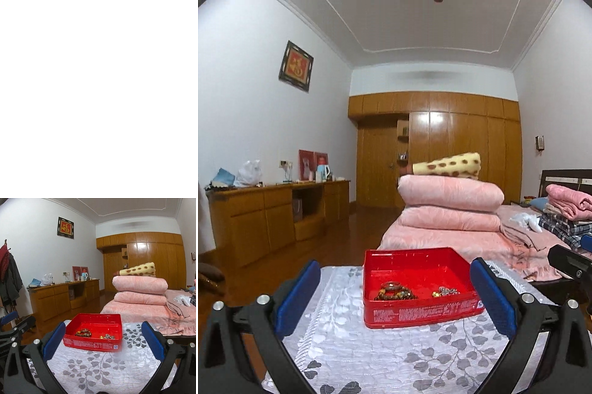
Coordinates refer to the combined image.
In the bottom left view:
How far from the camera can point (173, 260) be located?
2.244 meters

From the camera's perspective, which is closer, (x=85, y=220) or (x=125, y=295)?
(x=125, y=295)

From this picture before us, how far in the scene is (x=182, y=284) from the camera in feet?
7.311

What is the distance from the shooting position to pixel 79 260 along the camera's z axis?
279.4 cm

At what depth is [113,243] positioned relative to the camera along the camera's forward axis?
3.224 m

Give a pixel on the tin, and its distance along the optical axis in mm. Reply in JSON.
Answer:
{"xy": [94, 345], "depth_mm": 306}

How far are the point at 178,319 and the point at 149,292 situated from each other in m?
0.438

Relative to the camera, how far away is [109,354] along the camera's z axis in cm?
29.0

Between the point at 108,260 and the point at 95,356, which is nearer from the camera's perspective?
the point at 95,356

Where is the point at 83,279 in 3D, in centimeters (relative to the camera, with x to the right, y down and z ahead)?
(-39.9, -44.5, 246.2)

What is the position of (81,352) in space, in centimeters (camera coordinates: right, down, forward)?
(-6.8, 21.8, 30.7)

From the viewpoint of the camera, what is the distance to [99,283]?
3.976 meters

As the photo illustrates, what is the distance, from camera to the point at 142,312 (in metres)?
0.776

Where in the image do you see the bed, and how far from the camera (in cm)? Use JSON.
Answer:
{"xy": [133, 312], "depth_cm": 80.2}

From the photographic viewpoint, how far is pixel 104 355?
0.939 ft

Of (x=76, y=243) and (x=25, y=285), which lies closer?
(x=25, y=285)

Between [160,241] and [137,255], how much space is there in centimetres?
112.1

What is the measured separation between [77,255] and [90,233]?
4.309 ft

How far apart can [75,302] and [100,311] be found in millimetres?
623

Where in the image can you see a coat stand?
(6, 241)

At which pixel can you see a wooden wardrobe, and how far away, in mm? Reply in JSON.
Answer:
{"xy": [148, 260], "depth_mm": 2726}
